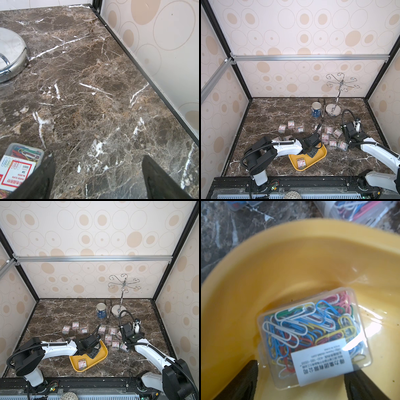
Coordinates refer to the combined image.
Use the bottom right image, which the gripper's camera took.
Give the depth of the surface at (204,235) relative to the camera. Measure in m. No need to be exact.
0.11 m
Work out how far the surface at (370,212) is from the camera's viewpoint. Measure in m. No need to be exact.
0.08 m
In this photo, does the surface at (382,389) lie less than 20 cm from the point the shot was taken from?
yes
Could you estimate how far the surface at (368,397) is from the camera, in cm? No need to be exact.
6 cm
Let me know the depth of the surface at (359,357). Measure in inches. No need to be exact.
3 in
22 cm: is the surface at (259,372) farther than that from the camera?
no
